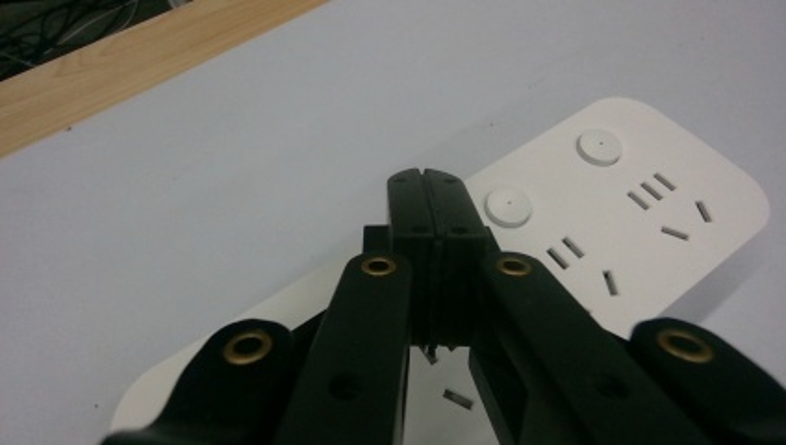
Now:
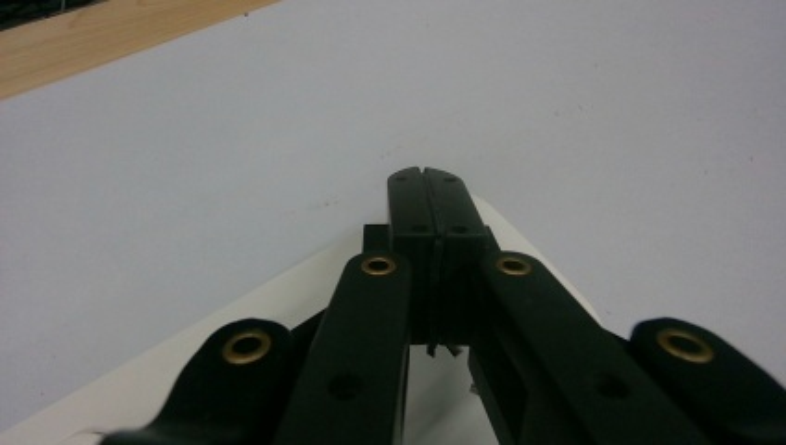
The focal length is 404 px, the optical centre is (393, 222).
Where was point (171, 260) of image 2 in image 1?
[375, 170]
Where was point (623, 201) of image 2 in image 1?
[751, 117]
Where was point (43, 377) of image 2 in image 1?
[307, 248]
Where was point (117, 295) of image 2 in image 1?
[342, 195]
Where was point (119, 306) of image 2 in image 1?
[346, 202]
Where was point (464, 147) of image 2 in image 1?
[597, 78]
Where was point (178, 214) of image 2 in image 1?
[371, 137]
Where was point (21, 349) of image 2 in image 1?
[286, 230]
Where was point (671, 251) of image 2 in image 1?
out of view
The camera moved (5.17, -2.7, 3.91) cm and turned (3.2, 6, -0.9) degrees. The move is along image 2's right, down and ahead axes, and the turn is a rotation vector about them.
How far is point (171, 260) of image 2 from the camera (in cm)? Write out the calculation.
Same point in image 1: (375, 170)
Lens distortion: small
With the camera's turn undone = (375, 170) rotated by (-3.2, -6, 0.9) degrees = (333, 192)
Parallax in x = 333 − 171 = 162 px
Pixels from centre = 333 − 393 = -60 px
Depth = (focal length × move right − pixels from centre × move ahead) / parallax = (404 × 5.17 − (-60) × 3.91) / 162 = (2088.68 − (-234.6)) / 162 = 2323.28 / 162 = 14.3 cm
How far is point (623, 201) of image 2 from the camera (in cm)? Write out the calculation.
Same point in image 1: (751, 117)
Lens distortion: small
With the camera's turn undone = (751, 117) rotated by (-3.2, -6, 0.9) degrees = (679, 153)
Parallax in x = 679 − 623 = 56 px
Pixels from centre = 679 − 393 = 286 px
Depth = (focal length × move right − pixels from centre × move ahead) / parallax = (404 × 5.17 − 286 × 3.91) / 56 = (2088.68 − 1118.26) / 56 = 970.42 / 56 = 17.3 cm
